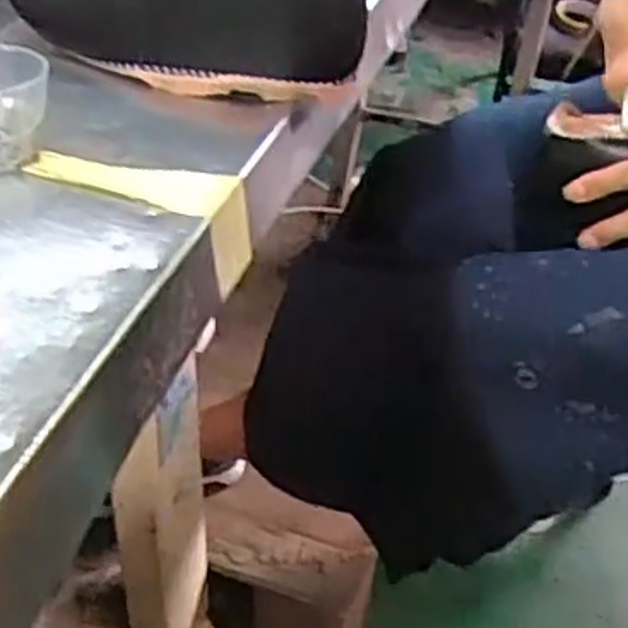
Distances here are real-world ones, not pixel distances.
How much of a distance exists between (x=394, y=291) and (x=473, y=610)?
0.454 meters

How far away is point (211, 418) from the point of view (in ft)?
3.197

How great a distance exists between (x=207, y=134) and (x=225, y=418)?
0.431 meters

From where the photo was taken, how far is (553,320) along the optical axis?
68.5 cm

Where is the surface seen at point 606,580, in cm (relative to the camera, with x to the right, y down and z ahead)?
(33.1, 30.2, 112.7)

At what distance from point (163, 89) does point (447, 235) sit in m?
0.272

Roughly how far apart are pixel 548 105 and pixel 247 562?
1.813 feet

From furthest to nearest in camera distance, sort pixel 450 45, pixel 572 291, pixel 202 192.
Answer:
pixel 450 45 > pixel 572 291 > pixel 202 192

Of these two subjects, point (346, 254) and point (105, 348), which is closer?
point (105, 348)

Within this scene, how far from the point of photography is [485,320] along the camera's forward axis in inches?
27.50

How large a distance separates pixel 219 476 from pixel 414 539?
274mm

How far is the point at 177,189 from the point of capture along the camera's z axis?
49.9 centimetres

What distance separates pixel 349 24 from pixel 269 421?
0.402 metres

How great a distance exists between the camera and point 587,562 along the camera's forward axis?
1141 mm

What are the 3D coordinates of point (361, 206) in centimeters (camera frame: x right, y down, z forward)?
(3.8, -8.7, 79.2)

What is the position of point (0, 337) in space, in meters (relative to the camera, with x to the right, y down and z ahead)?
(-0.131, 0.010, 0.410)

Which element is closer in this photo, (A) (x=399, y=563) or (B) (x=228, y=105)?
(B) (x=228, y=105)

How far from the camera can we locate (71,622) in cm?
100.2

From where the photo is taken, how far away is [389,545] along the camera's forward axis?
878 mm

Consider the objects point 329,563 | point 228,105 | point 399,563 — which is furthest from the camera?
point 329,563

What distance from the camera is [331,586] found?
1.010 metres

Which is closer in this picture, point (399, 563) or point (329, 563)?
point (399, 563)

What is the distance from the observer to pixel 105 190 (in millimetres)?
501
